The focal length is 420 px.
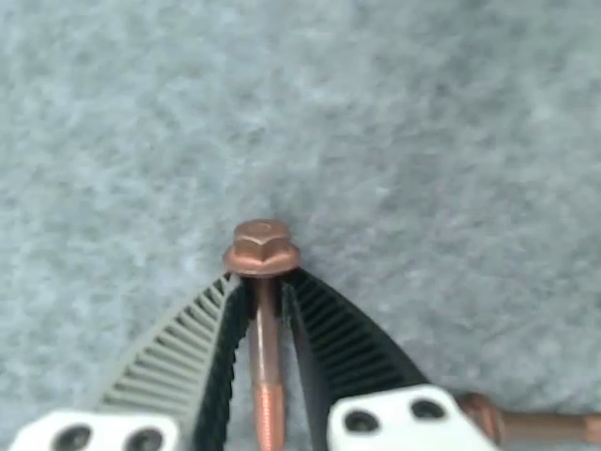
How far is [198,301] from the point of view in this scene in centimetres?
10.4

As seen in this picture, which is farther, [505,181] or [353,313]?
[505,181]

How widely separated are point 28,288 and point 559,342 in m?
0.158

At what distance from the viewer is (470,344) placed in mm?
130

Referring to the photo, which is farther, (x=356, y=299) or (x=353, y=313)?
(x=356, y=299)

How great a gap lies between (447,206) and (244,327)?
0.219ft

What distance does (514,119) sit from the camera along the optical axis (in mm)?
120

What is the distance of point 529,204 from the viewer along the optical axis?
12.4 centimetres

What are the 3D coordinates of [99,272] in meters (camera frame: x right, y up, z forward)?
(-0.056, -0.012, 0.119)

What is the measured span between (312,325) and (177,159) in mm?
57

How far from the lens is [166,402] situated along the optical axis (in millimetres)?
77

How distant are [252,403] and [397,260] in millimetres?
61

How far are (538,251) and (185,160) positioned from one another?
106 mm

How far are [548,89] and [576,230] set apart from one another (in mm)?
42

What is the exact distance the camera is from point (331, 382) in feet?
0.271

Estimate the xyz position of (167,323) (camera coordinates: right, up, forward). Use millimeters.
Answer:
(-30, -22, 96)

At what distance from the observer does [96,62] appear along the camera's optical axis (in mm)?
110

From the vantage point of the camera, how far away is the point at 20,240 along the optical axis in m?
0.116

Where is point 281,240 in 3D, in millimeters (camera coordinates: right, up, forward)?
(-5, -3, 107)

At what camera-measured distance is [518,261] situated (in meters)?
0.127
